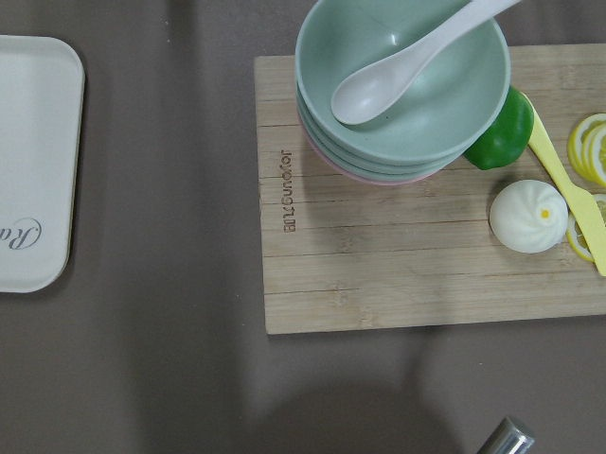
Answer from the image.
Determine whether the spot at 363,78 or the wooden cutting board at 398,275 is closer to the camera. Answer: spot at 363,78
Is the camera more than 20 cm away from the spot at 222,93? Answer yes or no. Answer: Yes
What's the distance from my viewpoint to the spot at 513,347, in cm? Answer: 37.2
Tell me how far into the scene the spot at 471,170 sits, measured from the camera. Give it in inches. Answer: 14.9
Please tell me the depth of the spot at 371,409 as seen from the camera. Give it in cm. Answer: 36.5
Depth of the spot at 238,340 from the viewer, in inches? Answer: 14.5
